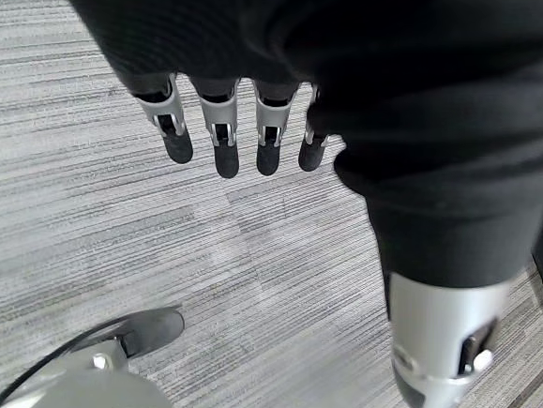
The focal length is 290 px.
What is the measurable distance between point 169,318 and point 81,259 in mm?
167

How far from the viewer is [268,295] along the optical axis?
54.7cm

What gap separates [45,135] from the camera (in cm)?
48.1

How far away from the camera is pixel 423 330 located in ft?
0.24

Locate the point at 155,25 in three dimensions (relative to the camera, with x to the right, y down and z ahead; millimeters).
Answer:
(-25, -39, 66)

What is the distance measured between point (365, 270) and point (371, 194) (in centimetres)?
62.0

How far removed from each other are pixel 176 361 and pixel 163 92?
18.86 inches

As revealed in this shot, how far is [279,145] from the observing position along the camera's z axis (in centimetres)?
18.3

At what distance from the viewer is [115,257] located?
47.5 cm

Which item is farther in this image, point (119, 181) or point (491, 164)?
point (119, 181)

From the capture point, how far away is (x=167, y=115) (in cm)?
13.6

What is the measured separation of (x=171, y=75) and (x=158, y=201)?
0.43 metres

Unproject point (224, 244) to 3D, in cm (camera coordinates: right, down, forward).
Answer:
(-8.7, 7.5, 54.0)

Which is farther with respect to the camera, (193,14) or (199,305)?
(199,305)

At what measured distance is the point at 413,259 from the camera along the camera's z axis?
6.8cm

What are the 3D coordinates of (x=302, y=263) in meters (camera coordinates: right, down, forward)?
(0.062, 0.120, 0.587)

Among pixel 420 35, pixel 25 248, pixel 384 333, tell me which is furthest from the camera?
pixel 384 333

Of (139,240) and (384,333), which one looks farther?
(384,333)

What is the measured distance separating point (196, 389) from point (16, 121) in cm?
52.3

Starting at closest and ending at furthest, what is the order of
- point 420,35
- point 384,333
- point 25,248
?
point 420,35 → point 25,248 → point 384,333

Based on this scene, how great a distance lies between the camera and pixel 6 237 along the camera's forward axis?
43.3cm

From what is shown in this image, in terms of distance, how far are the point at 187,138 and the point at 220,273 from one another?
406 millimetres

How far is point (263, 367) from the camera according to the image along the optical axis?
517 mm
